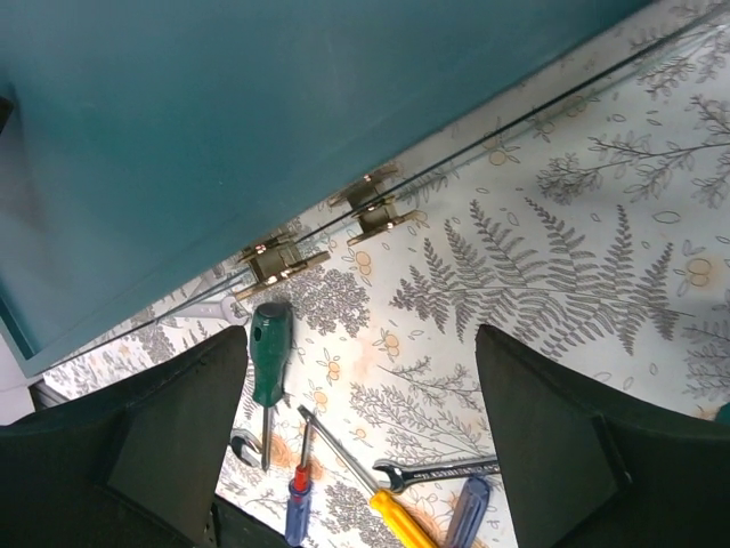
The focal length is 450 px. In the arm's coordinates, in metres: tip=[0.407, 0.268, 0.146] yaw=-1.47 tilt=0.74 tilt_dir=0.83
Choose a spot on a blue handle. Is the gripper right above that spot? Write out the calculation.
Blue handle: at (472, 502)
Where the gripper would land: (483, 247)
Gap right in the picture ≈ 0.013 m (as if seen from straight overhead; perspective puts the point's pixel left of the landing spot)
Gap up in the picture ≈ -0.173 m
Picture right, in the arm's axes = (cos(yaw), sin(yaw)) = (cos(-1.47), sin(-1.47)) = (0.101, -0.995)
Picture up, in the arm's axes = (-sin(yaw), cos(yaw)) = (0.995, 0.101)
Move = gap right * picture right + gap up * picture up = 0.013 * (0.101, -0.995) + (-0.173) * (0.995, 0.101) = (-0.171, -0.030) m
Target = tip + move = (0.407, 0.268) + (-0.171, -0.030) = (0.236, 0.238) m
Distance to move = sqrt((-0.171)^2 + (-0.030)^2) = 0.174 m
Lined up (within 0.02 m)? 0.174 >= 0.02, so no
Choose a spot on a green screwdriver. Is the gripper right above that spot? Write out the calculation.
Green screwdriver: at (272, 322)
Where the gripper would land: (483, 247)
Gap right in the picture ≈ -0.140 m
Gap up in the picture ≈ -0.071 m
Picture right, in the arm's axes = (cos(yaw), sin(yaw)) = (cos(-1.47), sin(-1.47)) = (0.101, -0.995)
Picture up, in the arm's axes = (-sin(yaw), cos(yaw)) = (0.995, 0.101)
Move = gap right * picture right + gap up * picture up = -0.140 * (0.101, -0.995) + (-0.071) * (0.995, 0.101) = (-0.085, 0.132) m
Target = tip + move = (0.407, 0.268) + (-0.085, 0.132) = (0.322, 0.400) m
Distance to move = sqrt((-0.085)^2 + 0.132^2) = 0.157 m
Lined up (within 0.02 m)? 0.157 >= 0.02, so no
